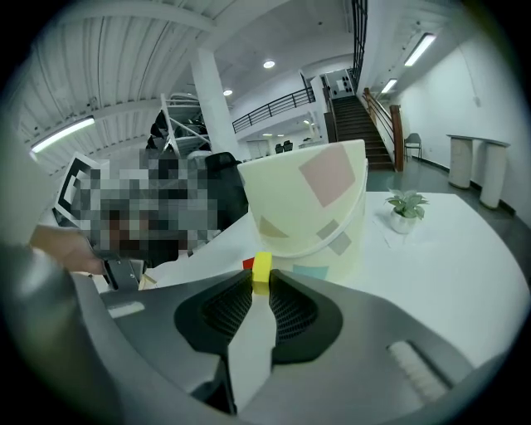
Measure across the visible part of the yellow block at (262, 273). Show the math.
True size ≈ 4.0 cm
Edges: (262, 251), (262, 295)
Size in the image = 295 − 251 = 44 px
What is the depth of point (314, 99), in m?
4.472
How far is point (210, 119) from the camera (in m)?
1.216
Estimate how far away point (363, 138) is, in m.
2.312
